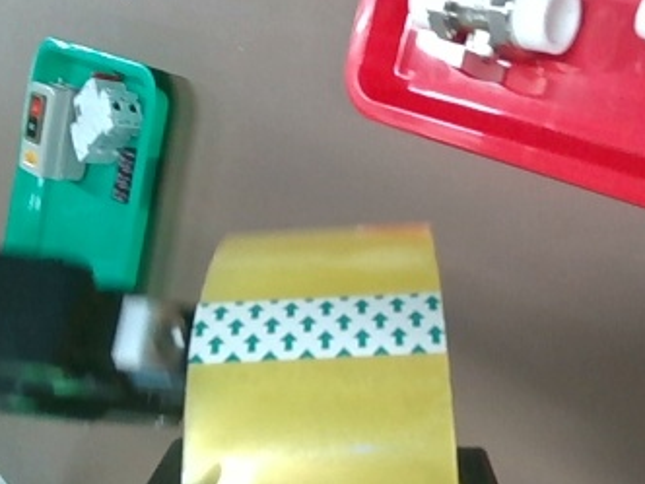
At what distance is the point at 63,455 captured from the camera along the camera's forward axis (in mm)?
873

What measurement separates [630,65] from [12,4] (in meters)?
0.83

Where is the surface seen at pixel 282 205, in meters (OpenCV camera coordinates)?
(-0.031, -0.030, 0.614)

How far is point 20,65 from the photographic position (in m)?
0.95

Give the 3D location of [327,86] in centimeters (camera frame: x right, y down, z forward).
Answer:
(0.4, -12.0, 57.6)

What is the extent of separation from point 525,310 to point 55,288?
12.63 inches

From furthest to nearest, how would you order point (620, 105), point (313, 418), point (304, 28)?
point (304, 28)
point (620, 105)
point (313, 418)

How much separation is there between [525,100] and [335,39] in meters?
0.18

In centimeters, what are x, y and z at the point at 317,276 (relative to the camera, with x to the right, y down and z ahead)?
(-0.1, 0.7, 15.4)

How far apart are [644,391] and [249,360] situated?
13.00 inches

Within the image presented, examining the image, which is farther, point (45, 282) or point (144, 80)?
point (144, 80)

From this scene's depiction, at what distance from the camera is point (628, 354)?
0.41 m

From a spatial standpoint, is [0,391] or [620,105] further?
[620,105]

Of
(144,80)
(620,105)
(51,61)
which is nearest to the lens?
(620,105)

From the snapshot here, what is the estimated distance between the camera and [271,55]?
62.2 cm

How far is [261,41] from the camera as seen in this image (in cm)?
63.1

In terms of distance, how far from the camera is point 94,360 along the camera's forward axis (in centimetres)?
20.5

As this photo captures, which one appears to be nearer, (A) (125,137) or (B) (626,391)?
(B) (626,391)

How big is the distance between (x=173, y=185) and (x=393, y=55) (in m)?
0.28

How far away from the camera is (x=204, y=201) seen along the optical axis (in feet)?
2.26

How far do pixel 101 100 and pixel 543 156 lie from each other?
465 mm

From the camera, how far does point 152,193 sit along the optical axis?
0.74 meters

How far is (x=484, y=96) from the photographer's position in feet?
1.56
